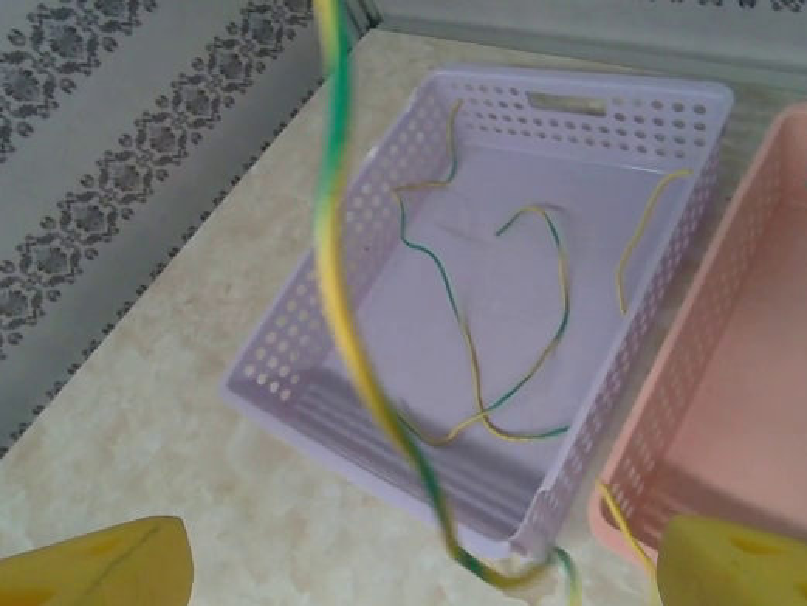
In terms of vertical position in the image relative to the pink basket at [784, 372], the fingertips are further down.
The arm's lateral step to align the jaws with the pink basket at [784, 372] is 22.5 cm right.
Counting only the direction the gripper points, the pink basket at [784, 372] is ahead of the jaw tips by 25.3 cm.
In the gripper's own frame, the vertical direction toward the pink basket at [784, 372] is down.
